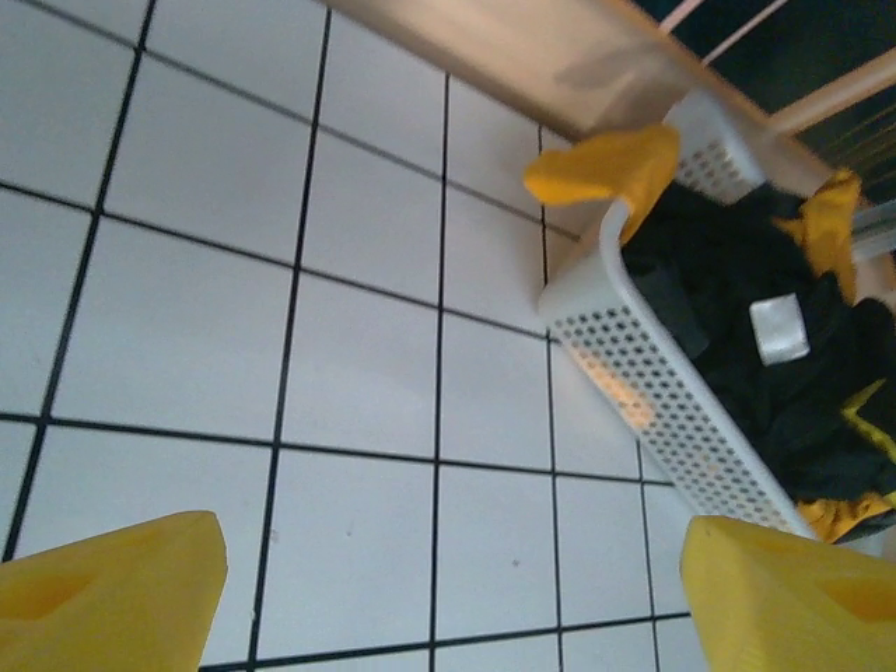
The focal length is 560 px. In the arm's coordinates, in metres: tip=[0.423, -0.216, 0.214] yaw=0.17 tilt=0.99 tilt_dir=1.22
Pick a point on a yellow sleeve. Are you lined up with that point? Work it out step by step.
Yellow sleeve: at (609, 167)
Going straight down, the gripper lands at: (178, 540)
Error right in the picture: about 0.200 m
Error up in the picture: about 0.225 m
Picture right, in the arm's axes = (cos(yaw), sin(yaw)) = (cos(0.17), sin(0.17)) = (0.986, 0.169)
Picture up, in the arm's axes = (-sin(yaw), cos(yaw)) = (-0.169, 0.986)
Move = error right * picture right + error up * picture up = 0.200 * (0.986, 0.169) + 0.225 * (-0.169, 0.986) = (0.159, 0.256) m
New position = tip + move = (0.423, -0.216) + (0.159, 0.256) = (0.582, 0.040) m
Distance to move = sqrt(0.159^2 + 0.256^2) = 0.301 m
Lined up (within 0.02 m)? 0.301 >= 0.02, so no
